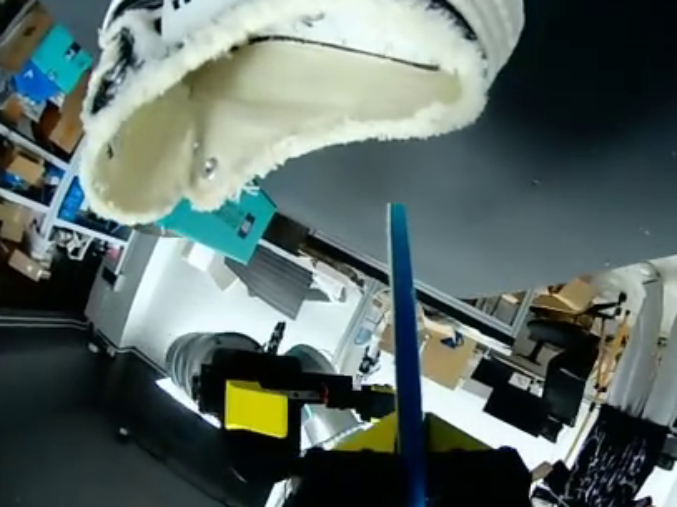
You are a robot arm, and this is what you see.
Give the depth of the spot at <140, 482> relative to the camera. Give it in m. Round it. -> around 2.6 m
Give the depth of the spot at <203, 250> relative to the camera. Give it in m. Round it. -> around 3.4 m
Give the depth of the spot at <160, 472> relative to the camera. Give it in m. Round it. -> around 2.8 m
Give the depth of the spot at <168, 283> relative to the camera. Give it in m. Round it. -> around 3.7 m
Give the depth of the spot at <240, 220> relative to the camera. Give it in m. Round it. -> around 0.7 m
Which of the spot at <649, 107> and the spot at <519, 122> is the camera farther from? -> the spot at <519, 122>
